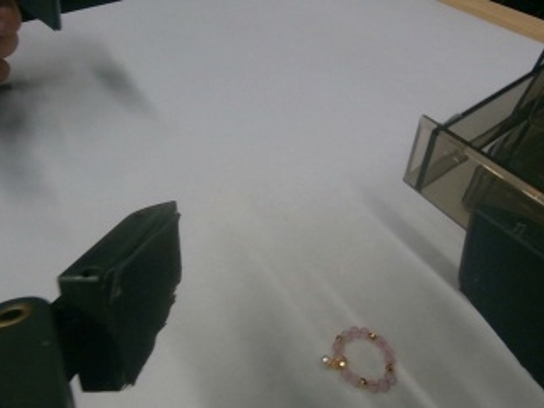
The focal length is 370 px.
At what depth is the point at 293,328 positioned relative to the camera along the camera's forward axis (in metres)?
0.170

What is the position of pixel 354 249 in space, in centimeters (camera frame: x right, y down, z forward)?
(4.4, 2.4, 19.7)

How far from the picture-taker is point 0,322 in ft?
0.203

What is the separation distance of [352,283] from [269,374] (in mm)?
59

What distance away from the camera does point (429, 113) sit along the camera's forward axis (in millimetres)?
271

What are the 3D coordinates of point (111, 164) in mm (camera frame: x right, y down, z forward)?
(-106, -27, 248)

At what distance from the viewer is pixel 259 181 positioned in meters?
0.232

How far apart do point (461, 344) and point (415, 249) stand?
5.2 centimetres

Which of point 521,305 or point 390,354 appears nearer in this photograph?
point 521,305

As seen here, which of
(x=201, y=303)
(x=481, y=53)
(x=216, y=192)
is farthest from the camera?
(x=481, y=53)

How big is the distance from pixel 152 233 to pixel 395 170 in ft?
0.616

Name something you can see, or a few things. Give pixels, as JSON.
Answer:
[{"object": "small pink bead ring", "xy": [362, 359]}]

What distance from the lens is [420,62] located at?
317 millimetres

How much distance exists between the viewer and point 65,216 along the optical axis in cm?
22.1

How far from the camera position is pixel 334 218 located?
21.1cm

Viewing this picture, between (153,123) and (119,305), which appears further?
(153,123)

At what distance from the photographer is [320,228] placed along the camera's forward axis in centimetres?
20.7

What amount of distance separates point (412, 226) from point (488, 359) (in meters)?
0.074
